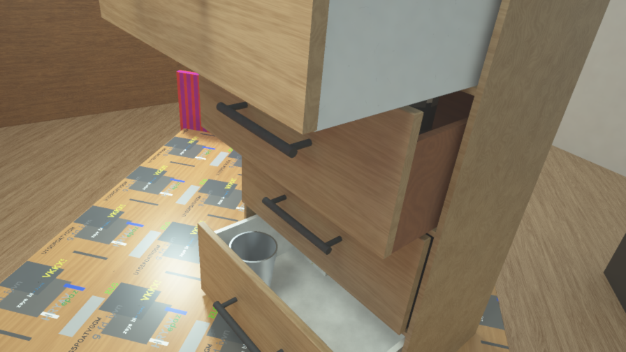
Query: Which one is less deep in the scene, point (550, 287) or point (249, 283)?
A: point (249, 283) B: point (550, 287)
Result: A: point (249, 283)
Query: Which one's further back, point (530, 281) or point (348, 246)?
A: point (348, 246) B: point (530, 281)
Result: B: point (530, 281)
Query: ok so point (298, 297) and point (225, 208), which one is further away from the camera in this shot
A: point (225, 208) B: point (298, 297)
Result: A: point (225, 208)
Query: depth of point (325, 199)
A: 105.9 cm B: 30.3 cm C: 46.0 cm D: 69.8 cm
Result: C: 46.0 cm
Query: how far point (225, 208) from point (550, 287)
A: 169.1 cm B: 274.9 cm C: 104.0 cm D: 447.0 cm
Result: A: 169.1 cm
